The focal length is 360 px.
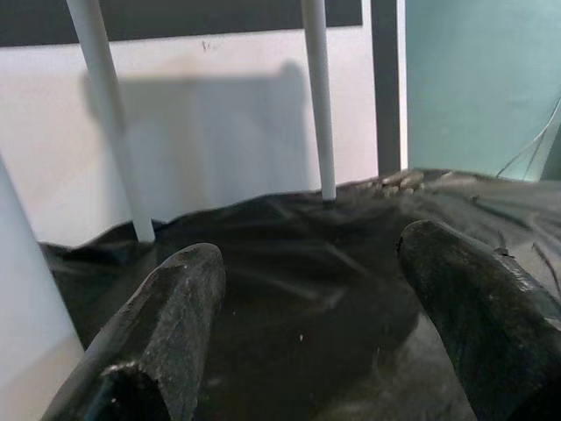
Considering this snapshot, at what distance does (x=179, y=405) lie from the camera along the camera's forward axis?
66mm

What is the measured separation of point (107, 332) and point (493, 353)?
0.227ft

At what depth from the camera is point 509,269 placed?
0.224 feet

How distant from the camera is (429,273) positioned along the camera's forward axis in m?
0.09

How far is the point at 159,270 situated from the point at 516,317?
0.231 feet

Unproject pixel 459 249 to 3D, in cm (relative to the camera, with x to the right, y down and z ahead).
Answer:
(3.8, 0.9, 7.8)

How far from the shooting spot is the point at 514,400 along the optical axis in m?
0.06

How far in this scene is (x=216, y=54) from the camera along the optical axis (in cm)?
63.5

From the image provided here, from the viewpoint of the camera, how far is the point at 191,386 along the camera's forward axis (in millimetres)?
74

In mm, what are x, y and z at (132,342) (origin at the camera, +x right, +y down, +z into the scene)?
(-26, 23, 60)

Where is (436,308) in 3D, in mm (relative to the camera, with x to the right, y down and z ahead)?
(36, 24, 84)

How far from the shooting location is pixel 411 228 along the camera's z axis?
0.326 feet

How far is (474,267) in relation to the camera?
71mm

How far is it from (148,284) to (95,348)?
0.02 meters

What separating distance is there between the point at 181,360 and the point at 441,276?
0.194ft

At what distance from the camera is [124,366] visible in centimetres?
5.7
